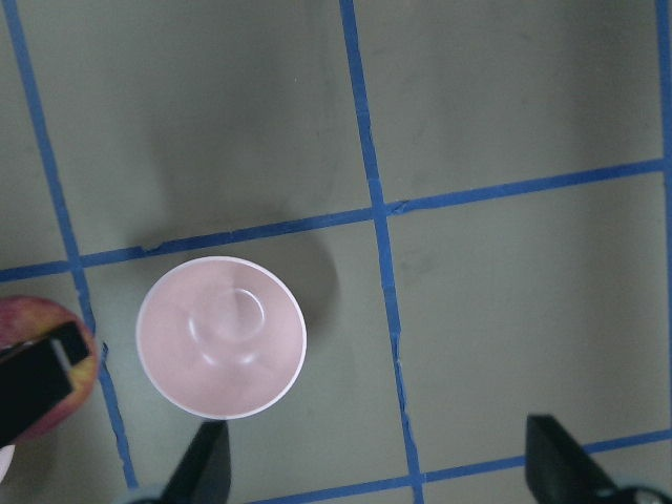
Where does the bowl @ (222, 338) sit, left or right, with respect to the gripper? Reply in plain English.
Horizontally, the bowl @ (222, 338) is offset from the gripper to the left.
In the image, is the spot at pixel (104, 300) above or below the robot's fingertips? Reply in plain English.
The spot at pixel (104, 300) appears above the robot's fingertips in the image.
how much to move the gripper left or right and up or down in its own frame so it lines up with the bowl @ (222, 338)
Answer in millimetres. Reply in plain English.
The sideways and vertical offset from the gripper's axis to the bowl @ (222, 338) is 110 mm left and 38 mm down.
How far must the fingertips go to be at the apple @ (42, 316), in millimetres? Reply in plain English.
The separation between the fingertips and the apple @ (42, 316) measures 203 mm.
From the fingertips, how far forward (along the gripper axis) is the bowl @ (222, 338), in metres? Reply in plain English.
Along where the gripper points, the separation between its tips and the bowl @ (222, 338) is 0.240 m.
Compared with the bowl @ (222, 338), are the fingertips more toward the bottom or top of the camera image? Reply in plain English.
The fingertips are closer to the bottom edge than the bowl @ (222, 338).
